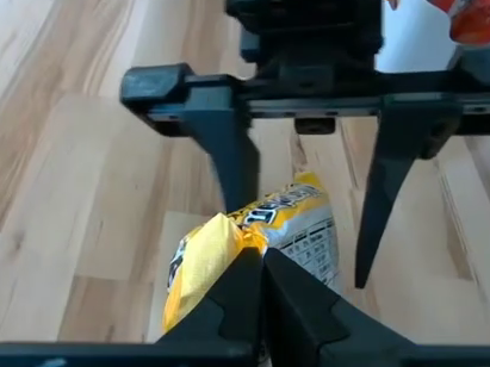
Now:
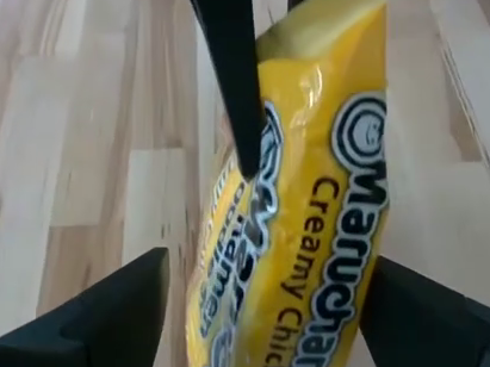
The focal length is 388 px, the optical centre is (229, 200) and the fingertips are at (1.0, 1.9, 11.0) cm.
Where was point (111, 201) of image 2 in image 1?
[142, 259]
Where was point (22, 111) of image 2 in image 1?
[56, 146]
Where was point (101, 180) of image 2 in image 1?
[134, 235]
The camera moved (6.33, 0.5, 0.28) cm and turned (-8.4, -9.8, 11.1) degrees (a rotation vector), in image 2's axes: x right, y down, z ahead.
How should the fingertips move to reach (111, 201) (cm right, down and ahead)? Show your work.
Match in image 1: (142, 259)
Lens distortion: small
Corrected for the turn = (142, 259) rotated by (8.4, 9.8, -11.1) degrees = (217, 210)
Shift in x = 217 - 111 = 106 px
Pixels from centre = 217 - 229 = -12 px
Depth = (focal length * move right - pixels from centre * move ahead) / shift = (388 * 6.33 - (-12) * 0.28) / 106 = (2456.04 - (-3.36)) / 106 = 2459.4 / 106 = 23.2 cm
Right of the camera = (x - centre x) * depth / focal length = (111 - 229) * 23.2 / 388 = -7.1 cm
Down from the camera = (y - centre y) * depth / focal length = (201 - 200) * 23.2 / 388 = 0.1 cm
Offset = (right, down, depth) - fingertips = (-7.1, 0.1, 23.2) - (1.0, 1.9, 11.0) = (-8.1, -1.8, 12.2) cm
If I closed now, would that point be between the fingertips? no
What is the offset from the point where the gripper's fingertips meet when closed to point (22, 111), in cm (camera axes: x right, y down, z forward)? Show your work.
Match in image 1: (56, 146)
Lens distortion: small
Corrected for the turn = (56, 146) rotated by (8.4, 9.8, -11.1) degrees = (115, 119)
Shift in x = 115 - 22 = 93 px
Pixels from centre = 115 - 229 = -114 px
Depth = (focal length * move right - pixels from centre * move ahead) / shift = (388 * 6.33 - (-114) * 0.28) / 93 = (2456.04 - (-31.92)) / 93 = 2487.96 / 93 = 26.8 cm
Right of the camera ≈ -14.5 cm
Down from the camera ≈ -6.2 cm
Offset = (right, down, depth) - fingertips = (-14.5, -6.2, 26.8) - (1.0, 1.9, 11.0) = (-15.5, -8.1, 15.8) cm
If I closed now, would that point be between the fingertips? no
